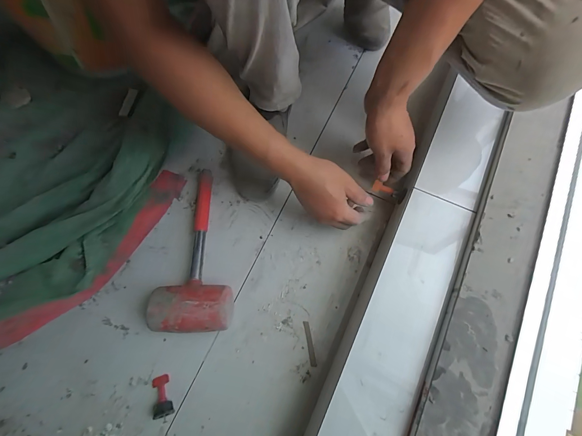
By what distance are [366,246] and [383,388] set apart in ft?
0.75

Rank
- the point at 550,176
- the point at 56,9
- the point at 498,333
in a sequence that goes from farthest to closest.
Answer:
the point at 56,9 → the point at 550,176 → the point at 498,333

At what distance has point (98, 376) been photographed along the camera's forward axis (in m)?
0.47

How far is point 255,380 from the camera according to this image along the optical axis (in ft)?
1.55

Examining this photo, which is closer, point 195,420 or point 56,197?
point 195,420

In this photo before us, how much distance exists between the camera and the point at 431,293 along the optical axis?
1.421 feet

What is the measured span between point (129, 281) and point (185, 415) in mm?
241

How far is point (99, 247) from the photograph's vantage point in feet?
1.73

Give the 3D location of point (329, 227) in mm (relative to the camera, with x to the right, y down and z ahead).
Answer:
(72, 18, 542)

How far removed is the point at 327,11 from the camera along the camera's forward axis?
2.379 ft

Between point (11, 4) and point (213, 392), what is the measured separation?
74.2cm

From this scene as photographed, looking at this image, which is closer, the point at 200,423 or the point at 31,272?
the point at 200,423

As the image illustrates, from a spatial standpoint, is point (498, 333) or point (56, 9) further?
point (56, 9)

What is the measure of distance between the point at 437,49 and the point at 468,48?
0.218 ft

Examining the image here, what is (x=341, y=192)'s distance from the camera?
0.42 m

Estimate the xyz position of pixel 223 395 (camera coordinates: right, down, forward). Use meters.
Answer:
(-0.108, 0.285, 0.467)

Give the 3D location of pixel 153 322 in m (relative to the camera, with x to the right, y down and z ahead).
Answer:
(-0.206, 0.157, 0.435)

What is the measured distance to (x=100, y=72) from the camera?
0.62 m

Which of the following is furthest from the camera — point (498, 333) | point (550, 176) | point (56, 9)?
point (56, 9)

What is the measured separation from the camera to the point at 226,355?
1.582 ft

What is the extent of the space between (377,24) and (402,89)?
0.39 m

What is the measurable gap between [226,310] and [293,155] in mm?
252

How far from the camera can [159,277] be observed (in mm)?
520
